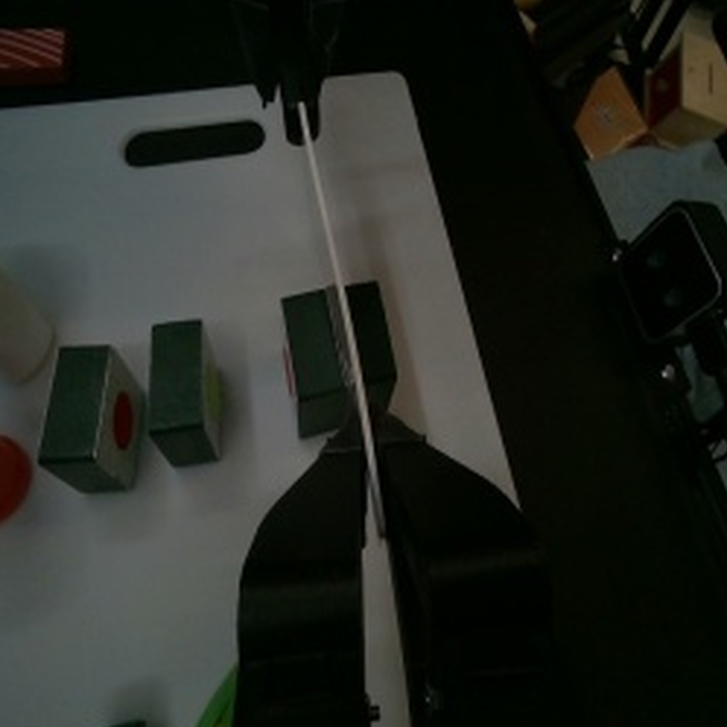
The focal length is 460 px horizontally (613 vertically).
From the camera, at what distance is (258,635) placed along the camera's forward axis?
0.227 ft

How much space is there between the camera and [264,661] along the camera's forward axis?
69mm

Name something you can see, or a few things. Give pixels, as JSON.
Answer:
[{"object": "board", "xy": [208, 235]}]

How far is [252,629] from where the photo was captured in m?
0.069

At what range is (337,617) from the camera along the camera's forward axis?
0.229 feet
